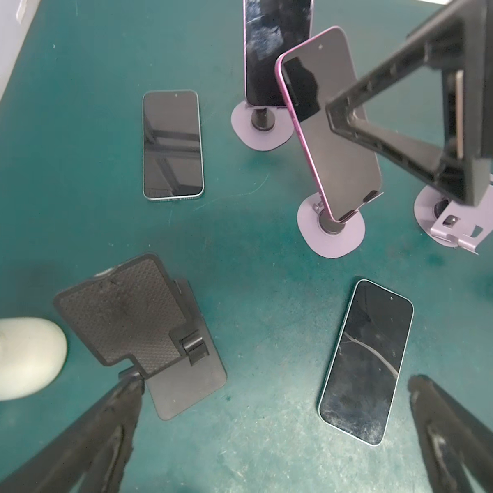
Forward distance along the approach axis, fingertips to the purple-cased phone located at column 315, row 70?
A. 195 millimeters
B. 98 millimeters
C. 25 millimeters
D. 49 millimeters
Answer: A
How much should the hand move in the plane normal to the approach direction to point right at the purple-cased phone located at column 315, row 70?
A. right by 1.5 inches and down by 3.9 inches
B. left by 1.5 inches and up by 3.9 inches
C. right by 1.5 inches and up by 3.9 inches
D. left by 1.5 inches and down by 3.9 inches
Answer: C
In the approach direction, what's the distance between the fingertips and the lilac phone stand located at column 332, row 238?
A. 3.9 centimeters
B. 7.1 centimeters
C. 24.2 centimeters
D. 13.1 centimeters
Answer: C
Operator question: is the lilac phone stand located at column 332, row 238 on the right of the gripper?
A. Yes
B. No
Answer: A
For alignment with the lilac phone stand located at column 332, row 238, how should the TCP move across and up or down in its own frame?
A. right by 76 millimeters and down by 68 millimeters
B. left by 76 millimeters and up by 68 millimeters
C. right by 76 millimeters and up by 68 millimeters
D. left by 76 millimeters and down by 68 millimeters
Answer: A
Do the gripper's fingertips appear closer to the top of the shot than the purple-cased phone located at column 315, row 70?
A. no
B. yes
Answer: A
